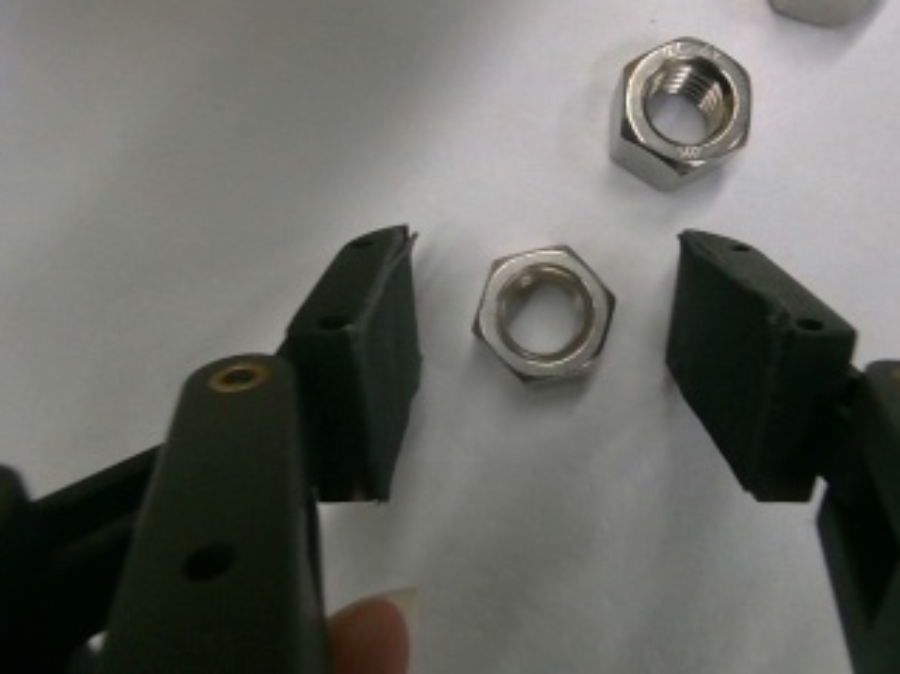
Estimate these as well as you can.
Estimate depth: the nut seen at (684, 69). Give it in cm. Approximately 10.0 cm.
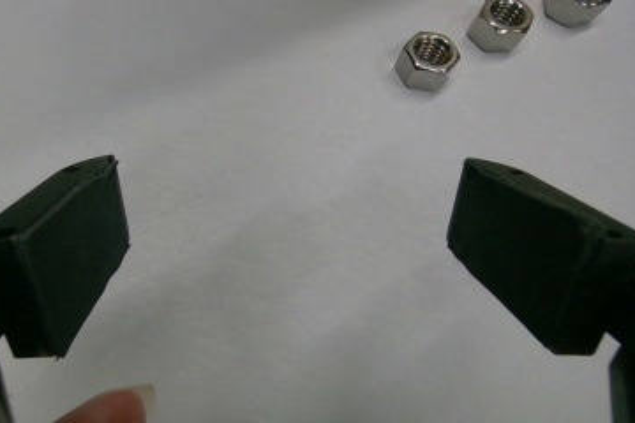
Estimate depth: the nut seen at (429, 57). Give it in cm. Approximately 16.0 cm.
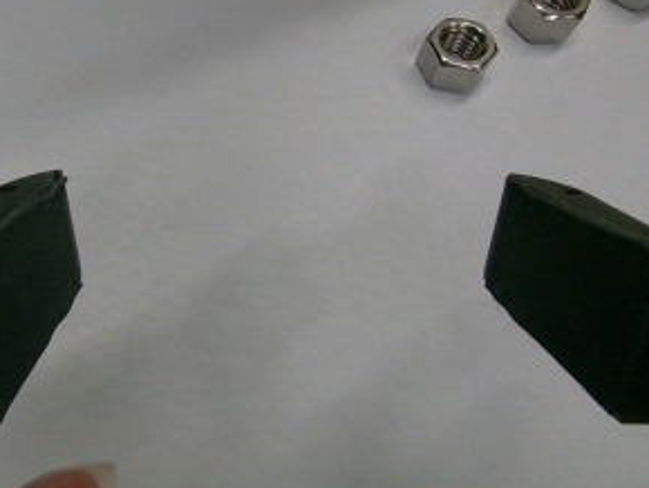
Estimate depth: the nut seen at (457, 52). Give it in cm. Approximately 16.2 cm.
